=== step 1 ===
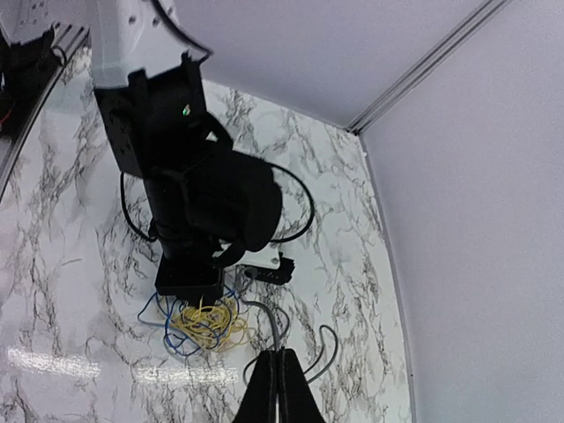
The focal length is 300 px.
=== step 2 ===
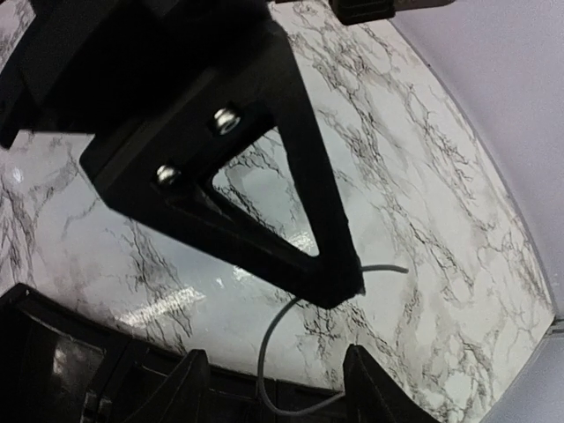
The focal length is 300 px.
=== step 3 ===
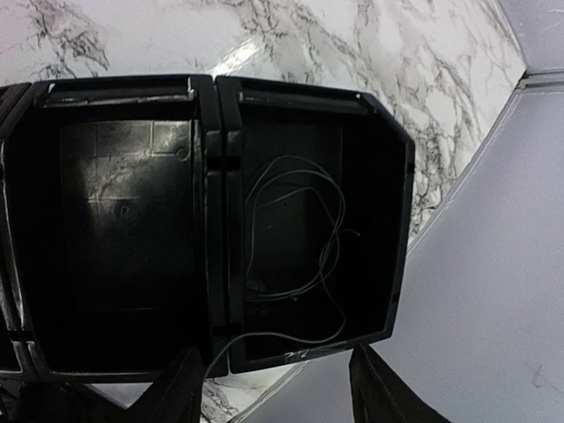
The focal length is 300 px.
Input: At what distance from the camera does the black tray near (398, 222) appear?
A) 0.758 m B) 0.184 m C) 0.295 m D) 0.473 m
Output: B
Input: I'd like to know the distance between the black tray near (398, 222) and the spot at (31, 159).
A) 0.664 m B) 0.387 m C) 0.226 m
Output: C
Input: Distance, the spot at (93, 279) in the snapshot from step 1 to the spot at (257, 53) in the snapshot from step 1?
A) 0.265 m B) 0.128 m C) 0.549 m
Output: C
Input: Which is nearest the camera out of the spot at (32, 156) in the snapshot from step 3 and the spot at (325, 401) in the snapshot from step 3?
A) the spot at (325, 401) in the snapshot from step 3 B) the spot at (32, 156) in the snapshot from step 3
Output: B
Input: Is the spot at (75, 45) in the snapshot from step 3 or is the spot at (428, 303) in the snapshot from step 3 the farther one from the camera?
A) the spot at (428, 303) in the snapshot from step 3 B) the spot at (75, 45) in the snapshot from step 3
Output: A
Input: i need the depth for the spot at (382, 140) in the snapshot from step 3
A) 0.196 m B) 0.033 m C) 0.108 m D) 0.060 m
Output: A
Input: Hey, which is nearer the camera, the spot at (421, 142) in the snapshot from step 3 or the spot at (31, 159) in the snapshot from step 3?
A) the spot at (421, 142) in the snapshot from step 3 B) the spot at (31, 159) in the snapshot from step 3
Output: B
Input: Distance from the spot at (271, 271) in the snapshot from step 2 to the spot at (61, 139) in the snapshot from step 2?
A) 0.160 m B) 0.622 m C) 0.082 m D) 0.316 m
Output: D
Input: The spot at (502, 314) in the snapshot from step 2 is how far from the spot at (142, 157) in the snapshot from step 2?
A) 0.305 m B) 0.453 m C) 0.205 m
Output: B
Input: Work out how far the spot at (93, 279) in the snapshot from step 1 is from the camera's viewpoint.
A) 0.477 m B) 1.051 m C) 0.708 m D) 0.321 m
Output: D
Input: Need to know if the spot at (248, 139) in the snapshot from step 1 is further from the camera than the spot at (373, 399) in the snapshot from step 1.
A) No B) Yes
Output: B
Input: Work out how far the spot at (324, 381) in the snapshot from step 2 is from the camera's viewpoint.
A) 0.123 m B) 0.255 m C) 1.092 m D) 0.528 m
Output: B
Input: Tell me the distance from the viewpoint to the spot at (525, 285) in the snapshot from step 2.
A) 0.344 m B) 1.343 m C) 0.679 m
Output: A
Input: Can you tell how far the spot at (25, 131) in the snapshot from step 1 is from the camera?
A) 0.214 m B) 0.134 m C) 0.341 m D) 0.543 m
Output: C
